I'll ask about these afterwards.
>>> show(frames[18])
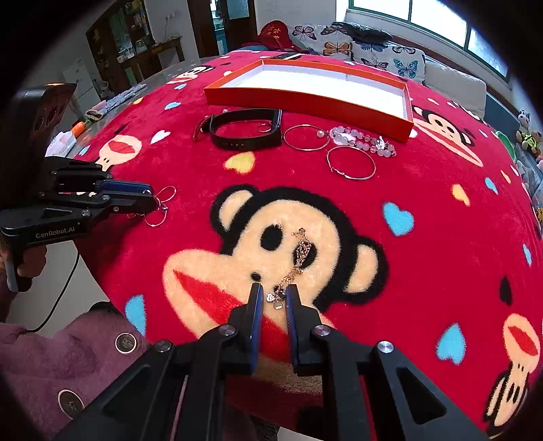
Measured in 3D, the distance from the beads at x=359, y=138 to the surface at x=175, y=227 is 206 mm.
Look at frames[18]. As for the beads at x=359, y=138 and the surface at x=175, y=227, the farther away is the beads at x=359, y=138.
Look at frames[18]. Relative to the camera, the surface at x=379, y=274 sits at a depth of 126 mm.
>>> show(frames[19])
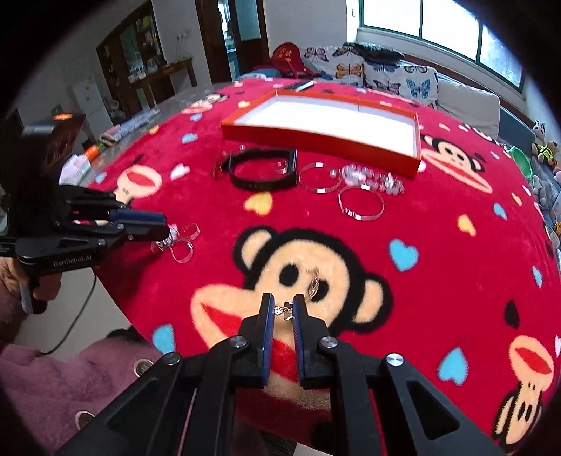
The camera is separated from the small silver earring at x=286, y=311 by 150 mm.
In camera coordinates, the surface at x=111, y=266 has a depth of 189 mm.
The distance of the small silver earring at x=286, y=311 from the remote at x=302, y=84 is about 553 mm.
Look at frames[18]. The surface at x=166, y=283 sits 133 mm from the camera.
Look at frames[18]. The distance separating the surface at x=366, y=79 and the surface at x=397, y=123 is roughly 193 mm.
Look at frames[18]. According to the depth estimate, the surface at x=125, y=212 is 141 mm from the camera.
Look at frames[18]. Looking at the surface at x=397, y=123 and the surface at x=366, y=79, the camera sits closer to the surface at x=397, y=123.
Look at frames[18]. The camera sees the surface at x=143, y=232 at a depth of 156 mm.
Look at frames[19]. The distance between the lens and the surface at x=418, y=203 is 202 mm.
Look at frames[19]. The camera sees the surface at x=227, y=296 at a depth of 163 mm.
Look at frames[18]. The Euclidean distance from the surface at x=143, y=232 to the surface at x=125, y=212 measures 25 mm.
